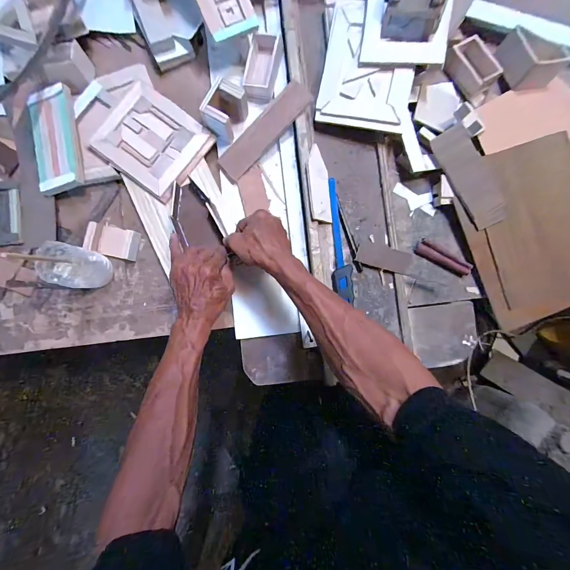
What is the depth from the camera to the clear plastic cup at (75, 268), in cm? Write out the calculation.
Edge pixels: (35, 253), (113, 272)
Real span across the line of sight: about 12.9 cm
Span in the image = sqrt((113 - 35)^2 + (272 - 253)^2) = 80 px
Focal length: about 280 px
Depth = focal length * real span / span in the image = 280 * 12.9 / 80 = 45.1 cm
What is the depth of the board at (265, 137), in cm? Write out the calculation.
Edge pixels: (305, 87), (224, 173)
Real span across the line of sight: about 20.8 cm
Span in the image = sqrt((305 - 224)^2 + (173 - 87)^2) = 118 px
Depth = focal length * real span / span in the image = 280 * 20.8 / 118 = 49.4 cm
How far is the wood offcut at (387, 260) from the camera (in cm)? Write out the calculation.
Edge pixels: (357, 251), (412, 265)
Real span across the line of sight: about 9.8 cm
Span in the image = sqrt((412 - 357)^2 + (265 - 251)^2) = 57 px
Depth = focal length * real span / span in the image = 280 * 9.8 / 57 = 48.1 cm
